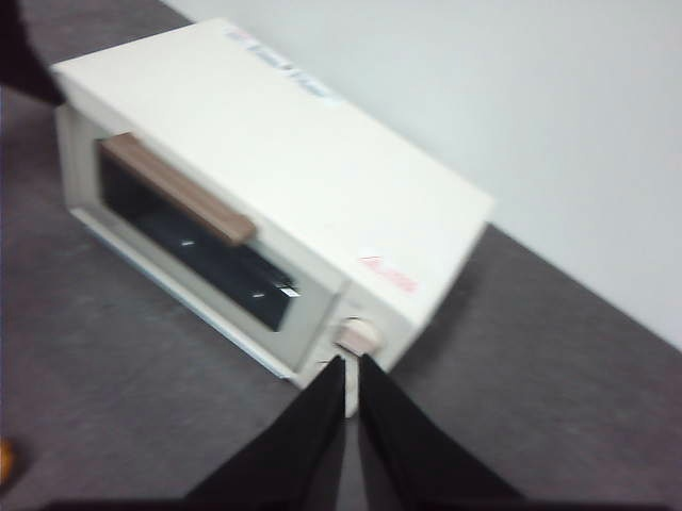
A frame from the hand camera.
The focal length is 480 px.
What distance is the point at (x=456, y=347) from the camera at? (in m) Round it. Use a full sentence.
Relative to the camera, the point at (x=456, y=347) sits at a depth of 0.62m.
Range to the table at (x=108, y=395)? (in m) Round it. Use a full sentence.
The z-distance from the camera to the table at (x=108, y=395) is 0.43m.
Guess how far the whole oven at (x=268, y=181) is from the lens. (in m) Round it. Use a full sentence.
The whole oven at (x=268, y=181) has a depth from the camera of 0.38m.
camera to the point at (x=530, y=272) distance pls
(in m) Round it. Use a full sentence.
The point at (x=530, y=272) is at a depth of 0.77m.
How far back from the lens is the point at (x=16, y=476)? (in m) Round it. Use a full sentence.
From where the picture was taken, the point at (x=16, y=476) is about 0.37m away.
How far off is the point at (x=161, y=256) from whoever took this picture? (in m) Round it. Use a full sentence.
The z-distance from the camera to the point at (x=161, y=256) is 0.48m.
